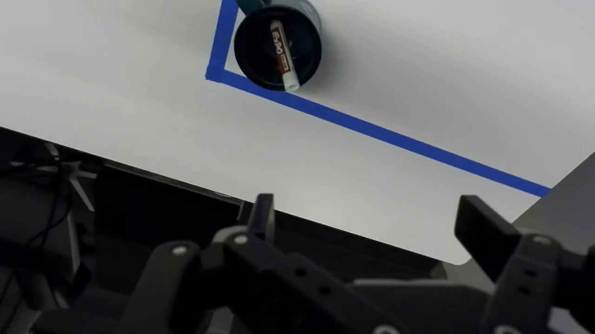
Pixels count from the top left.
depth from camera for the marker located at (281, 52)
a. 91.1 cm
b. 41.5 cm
b
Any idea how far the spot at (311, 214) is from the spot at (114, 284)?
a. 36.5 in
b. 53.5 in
a
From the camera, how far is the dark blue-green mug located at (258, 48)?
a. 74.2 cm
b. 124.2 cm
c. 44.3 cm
c
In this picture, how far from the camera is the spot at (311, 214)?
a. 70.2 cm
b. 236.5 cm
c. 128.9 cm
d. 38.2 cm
a
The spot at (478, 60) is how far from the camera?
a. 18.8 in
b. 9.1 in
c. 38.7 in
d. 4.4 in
a
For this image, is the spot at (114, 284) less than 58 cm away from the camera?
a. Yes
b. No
b
